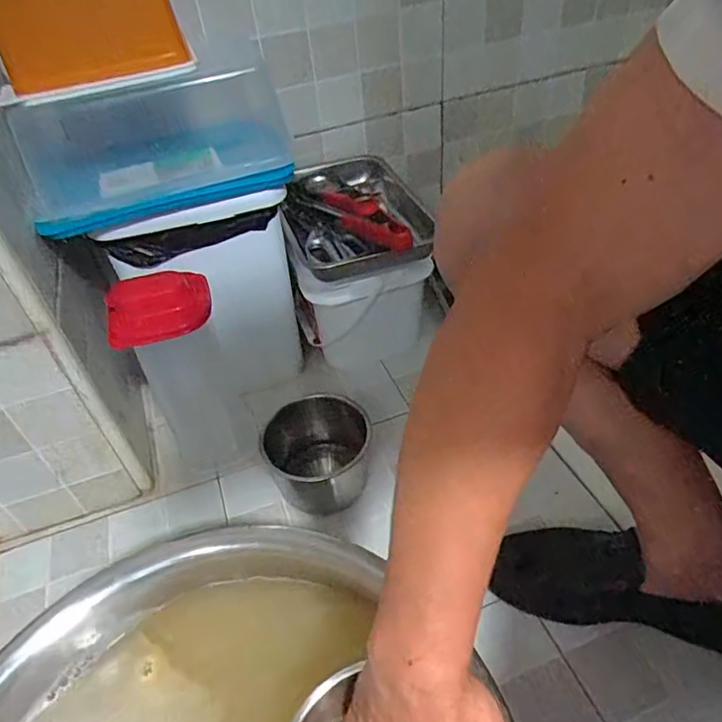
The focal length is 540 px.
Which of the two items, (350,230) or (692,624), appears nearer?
(692,624)

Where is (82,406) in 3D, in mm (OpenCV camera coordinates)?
(-322, 52, 628)

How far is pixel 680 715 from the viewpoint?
51.4cm

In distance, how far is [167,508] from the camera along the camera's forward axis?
0.75 metres

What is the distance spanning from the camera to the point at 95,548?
2.304ft

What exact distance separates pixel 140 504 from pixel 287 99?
64.0 centimetres

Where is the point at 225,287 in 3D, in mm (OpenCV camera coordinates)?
(-187, -102, 755)

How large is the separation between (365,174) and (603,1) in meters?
0.51

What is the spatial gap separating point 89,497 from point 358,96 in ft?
2.60

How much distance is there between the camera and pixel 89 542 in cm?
70.5

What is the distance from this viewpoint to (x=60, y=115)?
585 mm

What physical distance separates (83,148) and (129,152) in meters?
0.05

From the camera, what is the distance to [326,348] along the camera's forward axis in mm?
864

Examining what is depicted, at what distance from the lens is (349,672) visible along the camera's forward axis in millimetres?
408

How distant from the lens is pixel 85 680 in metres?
0.49

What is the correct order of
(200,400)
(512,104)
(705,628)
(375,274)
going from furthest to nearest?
1. (512,104)
2. (200,400)
3. (375,274)
4. (705,628)

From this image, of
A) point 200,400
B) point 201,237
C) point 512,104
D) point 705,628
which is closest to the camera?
point 705,628

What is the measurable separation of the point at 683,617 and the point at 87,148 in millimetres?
853

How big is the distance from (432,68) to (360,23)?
8.89 inches

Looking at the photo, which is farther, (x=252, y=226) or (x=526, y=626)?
(x=252, y=226)

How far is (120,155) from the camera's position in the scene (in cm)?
68.9

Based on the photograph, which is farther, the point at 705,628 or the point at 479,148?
the point at 479,148

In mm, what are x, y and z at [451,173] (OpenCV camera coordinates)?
(173, -360, 1041)
